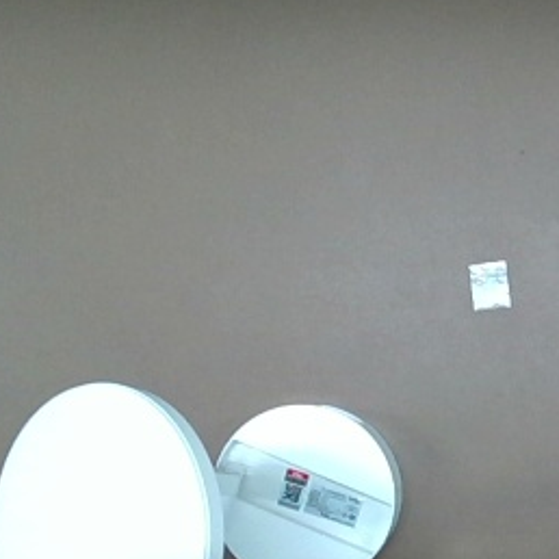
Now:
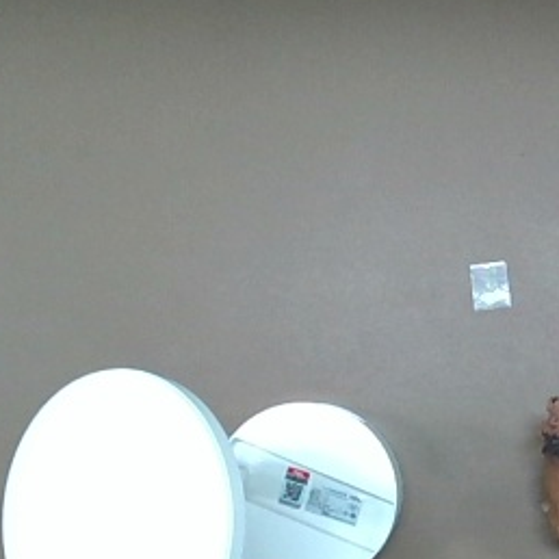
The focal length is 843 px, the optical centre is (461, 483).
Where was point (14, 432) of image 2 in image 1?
[11, 438]
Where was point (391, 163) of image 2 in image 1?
[389, 162]
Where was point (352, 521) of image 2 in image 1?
[350, 522]
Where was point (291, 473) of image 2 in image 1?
[290, 475]
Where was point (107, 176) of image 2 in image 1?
[108, 178]
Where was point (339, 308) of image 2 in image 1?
[338, 309]
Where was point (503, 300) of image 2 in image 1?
[503, 300]
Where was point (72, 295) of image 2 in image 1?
[75, 298]
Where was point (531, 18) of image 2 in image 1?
[532, 12]
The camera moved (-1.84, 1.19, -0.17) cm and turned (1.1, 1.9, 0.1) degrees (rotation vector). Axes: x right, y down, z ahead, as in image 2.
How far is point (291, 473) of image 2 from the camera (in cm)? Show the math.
Match in image 1: (290, 475)
Lens distortion: small
Corrected for the turn = (290, 475) rotated by (-1.1, -1.9, -0.1) degrees = (261, 492)
Shift in x = 261 − 291 = -30 px
Pixels from centre = 261 − 461 = -200 px
Depth = (focal length × move right − pixels from centre × move ahead) ÷ shift = (843 × (-1.84) − (-200) × (-0.17)) ÷ (-30) = (-1551.12 − 34) ÷ (-30) = -1585.12 ÷ (-30) = 52.8 cm
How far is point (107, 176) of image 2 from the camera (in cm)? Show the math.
Match in image 1: (108, 178)
Lens distortion: small
Corrected for the turn = (108, 178) rotated by (-1.1, -1.9, -0.1) degrees = (77, 193)
Shift in x = 77 − 107 = -30 px
Pixels from centre = 77 − 461 = -384 px
Depth = (focal length × move right − pixels from centre × move ahead) ÷ shift = (843 × (-1.84) − (-384) × (-0.17)) ÷ (-30) = (-1551.12 − 65.28) ÷ (-30) = -1616.4 ÷ (-30) = 53.9 cm
